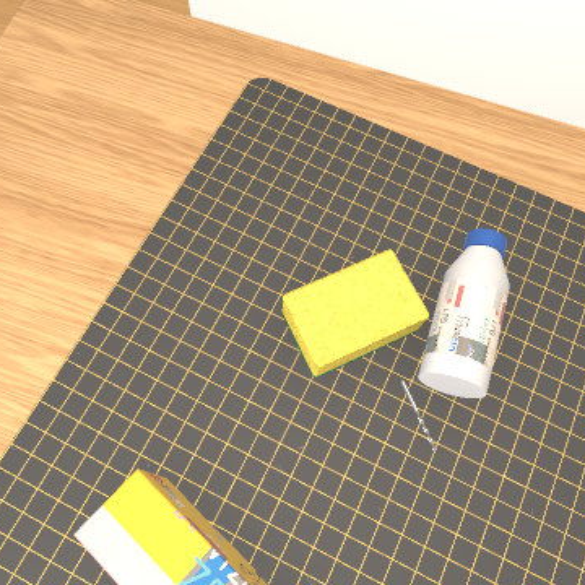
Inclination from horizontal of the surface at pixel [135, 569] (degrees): 0
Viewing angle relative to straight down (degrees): 21
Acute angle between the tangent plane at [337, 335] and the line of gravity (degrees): 90
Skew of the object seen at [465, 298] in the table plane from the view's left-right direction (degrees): 71
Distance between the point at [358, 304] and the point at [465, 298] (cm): 7
